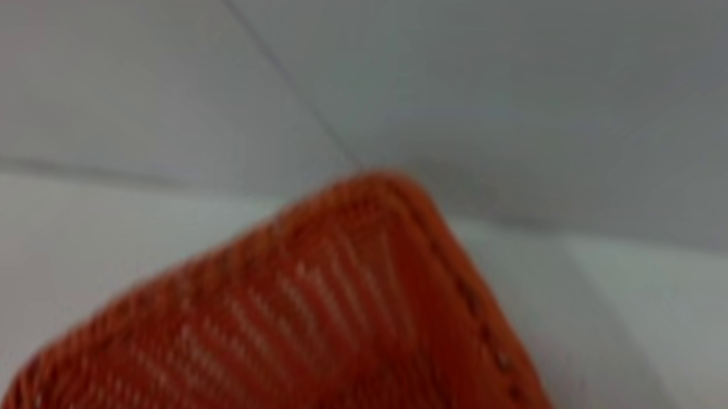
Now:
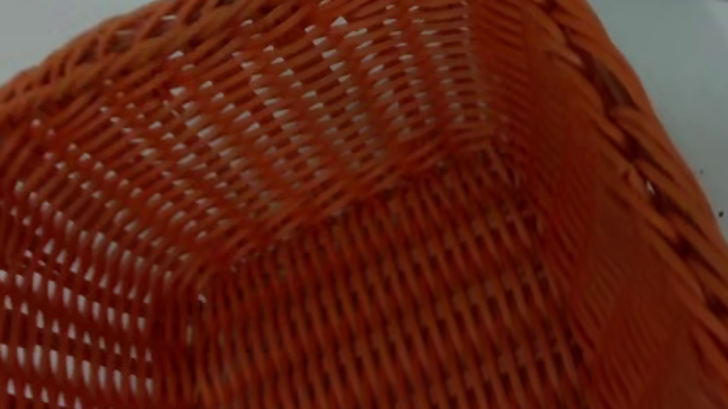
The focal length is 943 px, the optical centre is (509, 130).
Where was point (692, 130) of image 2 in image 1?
[568, 335]
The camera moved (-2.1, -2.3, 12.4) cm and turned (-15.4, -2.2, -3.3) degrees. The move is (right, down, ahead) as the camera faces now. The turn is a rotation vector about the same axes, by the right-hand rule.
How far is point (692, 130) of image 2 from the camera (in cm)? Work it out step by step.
Same point in image 1: (568, 335)
Lens distortion: small
Without the rotation = (568, 335) rotated by (15.4, 2.2, 3.3) degrees = (599, 83)
Shift in x = 599 − 692 = -93 px
Pixels from centre = 599 − 509 = 90 px
Depth = (focal length × move right − pixels from centre × move ahead) / shift = (943 × (-2.1) − 90 × 12.4) / (-93) = (-1980.3 − 1116) / (-93) = -3096.3 / (-93) = 33.3 cm
